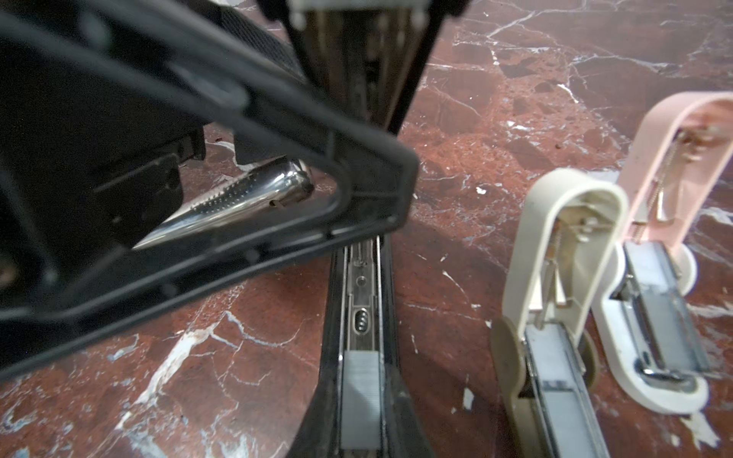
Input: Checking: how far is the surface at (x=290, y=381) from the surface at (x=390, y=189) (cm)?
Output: approximately 10.9 cm
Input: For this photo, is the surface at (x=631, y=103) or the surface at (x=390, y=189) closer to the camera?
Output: the surface at (x=390, y=189)
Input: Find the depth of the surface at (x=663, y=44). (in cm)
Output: approximately 23.4 cm
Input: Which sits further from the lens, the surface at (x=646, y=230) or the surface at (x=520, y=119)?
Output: the surface at (x=520, y=119)
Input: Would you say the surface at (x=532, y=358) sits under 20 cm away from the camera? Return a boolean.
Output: true
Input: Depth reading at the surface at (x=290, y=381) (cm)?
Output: approximately 12.0 cm
